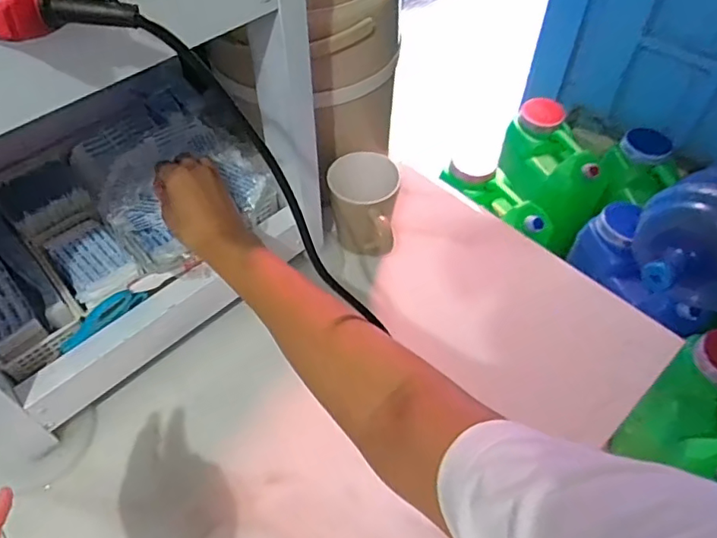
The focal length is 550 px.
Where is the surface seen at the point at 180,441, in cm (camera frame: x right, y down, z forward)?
(-16.7, 16.0, 51.4)

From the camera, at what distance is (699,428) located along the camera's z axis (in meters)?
1.10

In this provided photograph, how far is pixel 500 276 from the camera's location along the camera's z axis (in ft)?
2.12

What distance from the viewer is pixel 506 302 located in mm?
635

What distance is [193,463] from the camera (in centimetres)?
50.3

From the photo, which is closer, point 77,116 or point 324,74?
point 324,74

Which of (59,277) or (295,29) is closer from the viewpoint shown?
(295,29)

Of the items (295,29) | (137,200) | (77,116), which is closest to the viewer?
(295,29)

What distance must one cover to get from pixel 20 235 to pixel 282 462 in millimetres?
345

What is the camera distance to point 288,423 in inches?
20.59

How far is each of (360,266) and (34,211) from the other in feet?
1.15

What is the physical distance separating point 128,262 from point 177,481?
0.20 metres

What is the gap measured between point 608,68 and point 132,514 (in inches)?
59.59

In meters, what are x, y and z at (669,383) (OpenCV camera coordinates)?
(0.616, 0.224, 1.137)

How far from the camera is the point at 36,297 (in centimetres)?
49.8

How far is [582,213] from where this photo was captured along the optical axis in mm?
1438

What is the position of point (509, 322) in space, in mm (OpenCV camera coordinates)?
(166, 58, 622)

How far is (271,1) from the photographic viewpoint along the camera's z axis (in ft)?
1.26

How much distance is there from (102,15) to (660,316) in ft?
4.16

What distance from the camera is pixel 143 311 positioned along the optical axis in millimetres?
500

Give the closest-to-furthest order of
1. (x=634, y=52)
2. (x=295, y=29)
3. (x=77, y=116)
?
1. (x=295, y=29)
2. (x=77, y=116)
3. (x=634, y=52)

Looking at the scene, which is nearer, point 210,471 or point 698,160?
point 210,471

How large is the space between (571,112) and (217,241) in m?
1.49
